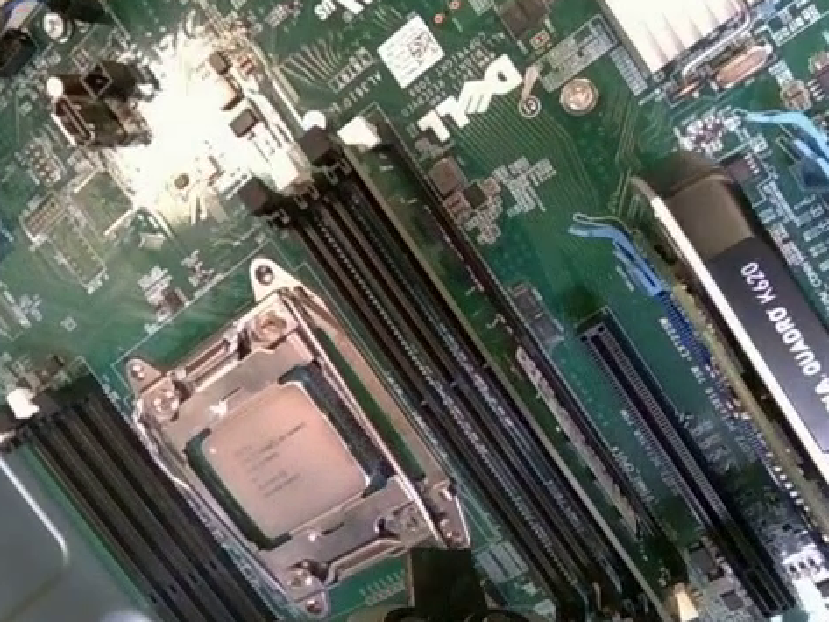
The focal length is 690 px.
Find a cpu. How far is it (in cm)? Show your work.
Position in the image: (286, 458)
Edge pixels: (240, 406), (321, 512)
Size in the image = sqrt((321 - 240)^2 + (512 - 406)^2) = 133 px
Actual size: about 4.0 cm
Depth = focal length * actual size / size in the image = 690 * 4.0 / 133 = 20.8 cm
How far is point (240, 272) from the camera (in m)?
0.20
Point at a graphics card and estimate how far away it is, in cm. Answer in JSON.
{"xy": [808, 384], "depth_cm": 10.1}
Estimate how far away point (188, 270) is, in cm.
20.3
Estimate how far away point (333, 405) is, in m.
0.20
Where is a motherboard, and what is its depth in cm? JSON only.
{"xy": [528, 261], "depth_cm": 17.6}
